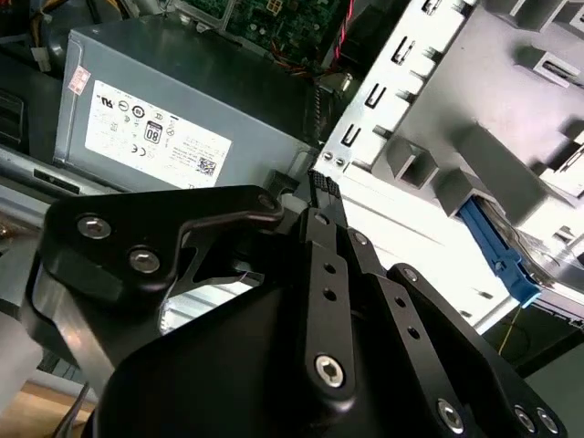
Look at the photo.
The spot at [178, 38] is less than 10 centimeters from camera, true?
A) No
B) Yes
A)
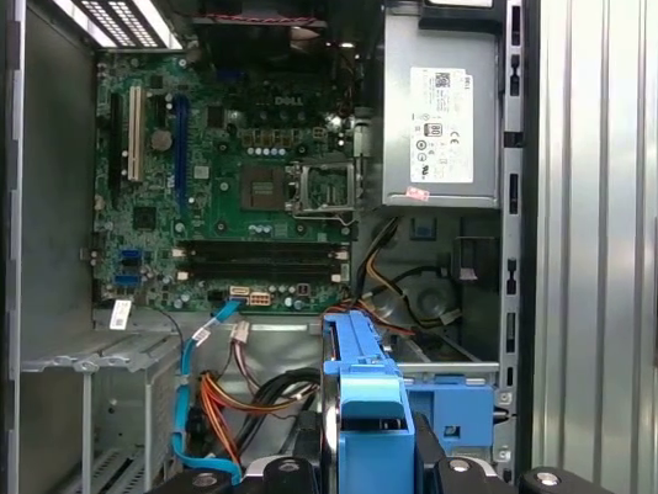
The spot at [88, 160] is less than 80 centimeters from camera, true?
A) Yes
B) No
A)
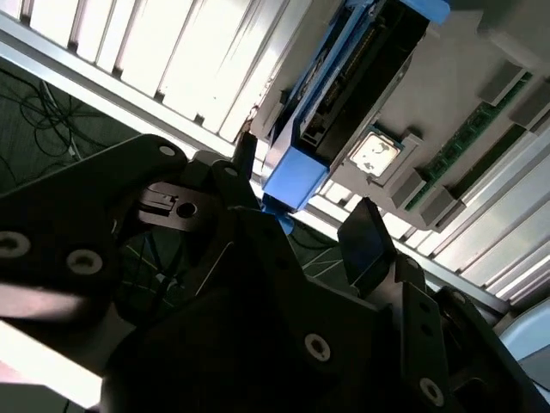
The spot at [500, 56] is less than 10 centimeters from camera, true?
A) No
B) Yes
A)
